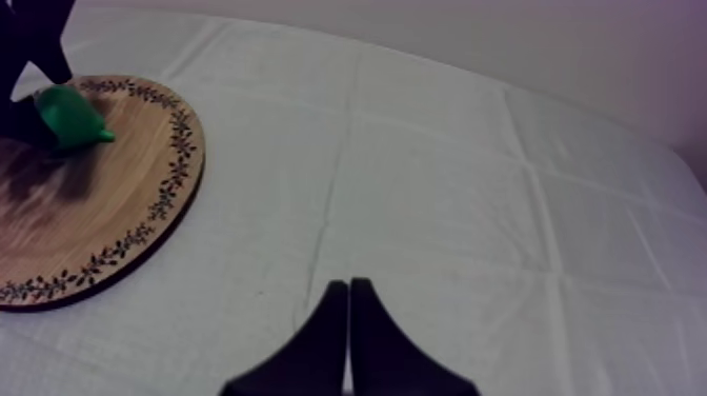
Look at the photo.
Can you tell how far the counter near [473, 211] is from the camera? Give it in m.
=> 0.398
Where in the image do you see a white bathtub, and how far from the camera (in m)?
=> no white bathtub in this image
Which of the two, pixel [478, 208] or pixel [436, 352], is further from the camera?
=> pixel [478, 208]
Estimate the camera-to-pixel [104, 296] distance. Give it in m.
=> 0.246
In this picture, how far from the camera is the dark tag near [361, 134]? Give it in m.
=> not visible
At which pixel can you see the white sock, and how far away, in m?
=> white sock not visible
